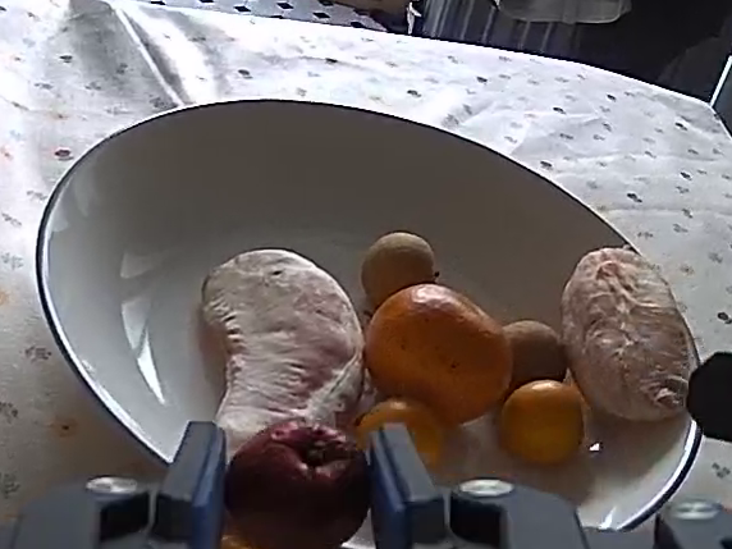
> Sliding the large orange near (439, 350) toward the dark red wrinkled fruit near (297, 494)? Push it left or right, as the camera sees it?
left
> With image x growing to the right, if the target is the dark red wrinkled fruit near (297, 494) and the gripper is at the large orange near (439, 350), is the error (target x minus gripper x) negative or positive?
negative
